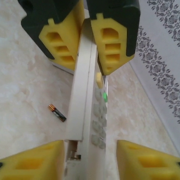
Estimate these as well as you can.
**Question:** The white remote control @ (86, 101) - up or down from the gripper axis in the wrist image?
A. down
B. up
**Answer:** B.

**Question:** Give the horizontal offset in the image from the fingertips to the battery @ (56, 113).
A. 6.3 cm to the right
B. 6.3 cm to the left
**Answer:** B.

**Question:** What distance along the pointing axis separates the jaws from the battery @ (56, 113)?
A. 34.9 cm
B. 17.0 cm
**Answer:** B.

